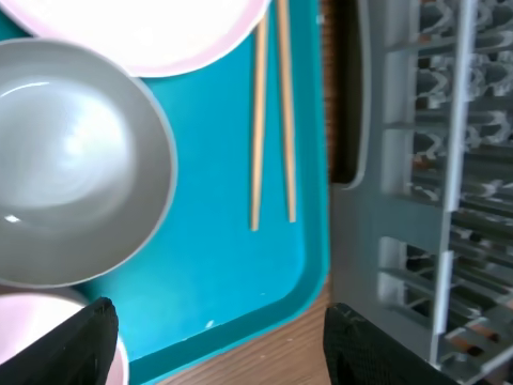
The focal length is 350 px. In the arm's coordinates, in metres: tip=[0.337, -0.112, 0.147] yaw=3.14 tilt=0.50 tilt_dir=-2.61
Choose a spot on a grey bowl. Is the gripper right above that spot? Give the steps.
Grey bowl: at (34, 160)
Where the gripper would land: (127, 204)
Offset right in the image: about -0.051 m
Offset up in the image: about 0.029 m
Image right, in the arm's axes = (cos(yaw), sin(yaw)) = (cos(3.14), sin(3.14)) = (-1.000, 0.002)
Image up, in the arm's axes = (-sin(yaw), cos(yaw)) = (-0.002, -1.000)
Move = offset right * image right + offset up * image up = -0.051 * (-1.000, 0.002) + 0.029 * (-0.002, -1.000) = (0.051, -0.029) m
Goal = tip + move = (0.337, -0.112) + (0.051, -0.029) = (0.388, -0.141) m
Distance to move = sqrt(0.051^2 + (-0.029)^2) = 0.059 m
Lined up (within 0.02 m)? 0.059 >= 0.02, so no
